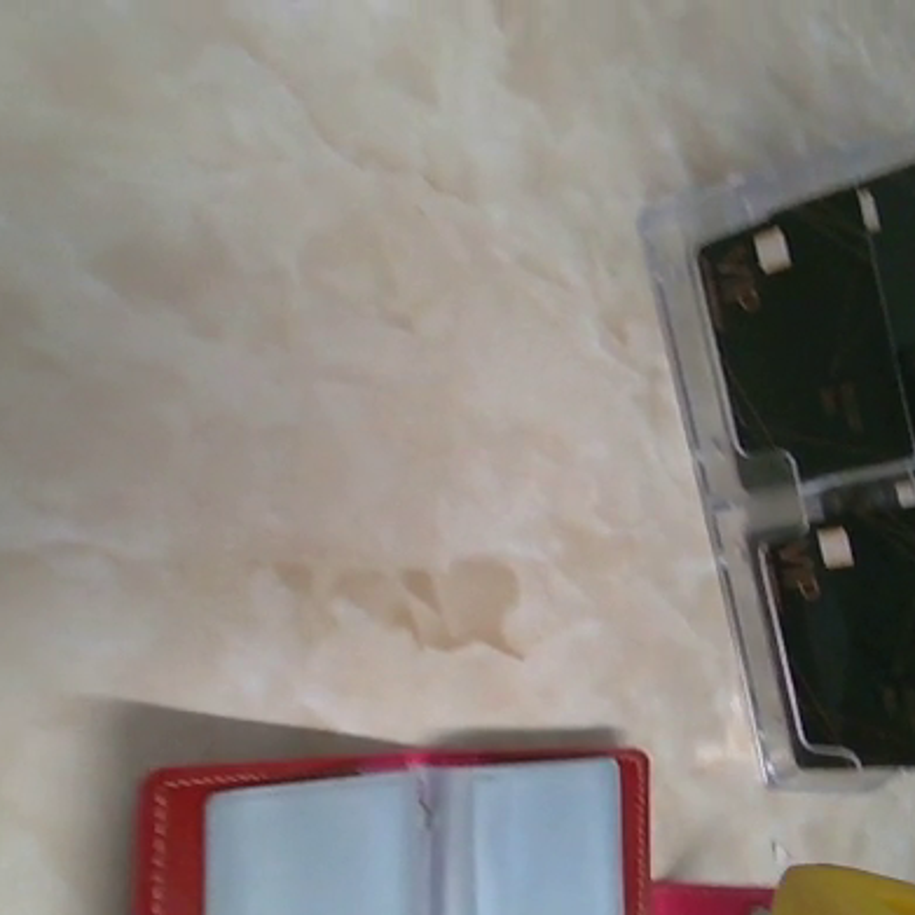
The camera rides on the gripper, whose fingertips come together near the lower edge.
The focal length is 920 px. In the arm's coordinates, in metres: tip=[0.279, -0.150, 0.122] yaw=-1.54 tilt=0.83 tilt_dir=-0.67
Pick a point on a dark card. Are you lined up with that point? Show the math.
Dark card: at (792, 286)
Where the gripper would land if lowered straight down: (44, 803)
Gap right in the picture ≈ 0.213 m
Gap up in the picture ≈ 0.152 m
Picture right, in the arm's axes = (cos(yaw), sin(yaw)) = (cos(-1.54), sin(-1.54)) = (0.031, -1.000)
Picture up, in the arm's axes = (-sin(yaw), cos(yaw)) = (1.000, 0.031)
Move = gap right × picture right + gap up × picture up = 0.213 × (0.031, -1.000) + 0.152 × (1.000, 0.031) = (0.159, -0.208) m
Goal = tip + move = (0.279, -0.150) + (0.159, -0.208) = (0.438, -0.358) m
Length of the move = √(0.159² + (-0.208)²) = 0.262 m
Lined up (within 0.02 m)? 0.262 ≥ 0.02, so no
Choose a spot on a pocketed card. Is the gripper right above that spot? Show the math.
Pocketed card: at (871, 661)
Where the gripper would land if lowered straight down: (44, 803)
Gap right in the picture ≈ 0.248 m
Gap up in the picture ≈ 0.034 m
Picture right, in the arm's axes = (cos(yaw), sin(yaw)) = (cos(-1.54), sin(-1.54)) = (0.031, -1.000)
Picture up, in the arm's axes = (-sin(yaw), cos(yaw)) = (1.000, 0.031)
Move = gap right × picture right + gap up × picture up = 0.248 × (0.031, -1.000) + 0.034 × (1.000, 0.031) = (0.042, -0.247) m
Goal = tip + move = (0.279, -0.150) + (0.042, -0.247) = (0.321, -0.397) m
Length of the move = √(0.042² + (-0.247)²) = 0.251 m
Lined up (within 0.02 m)? 0.251 ≥ 0.02, so no
